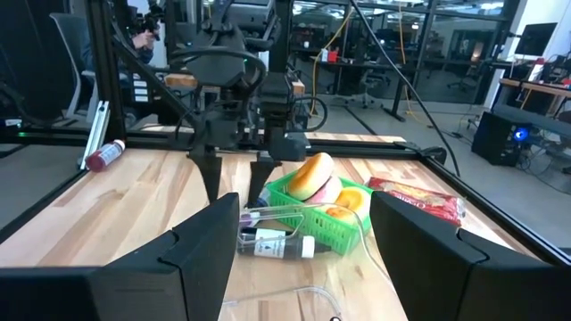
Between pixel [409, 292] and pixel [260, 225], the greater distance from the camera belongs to pixel [260, 225].
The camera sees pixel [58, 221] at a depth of 16.0 inches.
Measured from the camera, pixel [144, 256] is 2.4 inches away.
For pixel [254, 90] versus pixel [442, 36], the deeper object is pixel [442, 36].
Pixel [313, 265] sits 14.6 inches from the camera.
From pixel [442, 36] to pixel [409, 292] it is 215.2 inches.
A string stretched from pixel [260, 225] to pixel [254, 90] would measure 7.9 inches.
